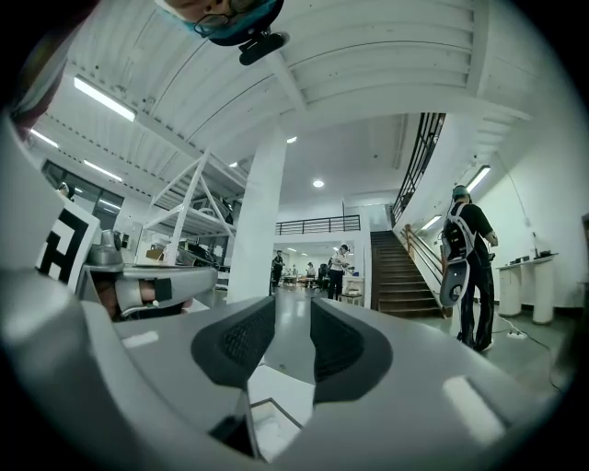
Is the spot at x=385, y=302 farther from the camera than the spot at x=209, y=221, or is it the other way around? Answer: spot at x=385, y=302
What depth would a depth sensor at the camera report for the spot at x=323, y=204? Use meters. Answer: 6.60
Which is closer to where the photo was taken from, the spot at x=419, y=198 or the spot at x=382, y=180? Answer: spot at x=419, y=198
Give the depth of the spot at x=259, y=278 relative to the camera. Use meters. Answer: 1.04
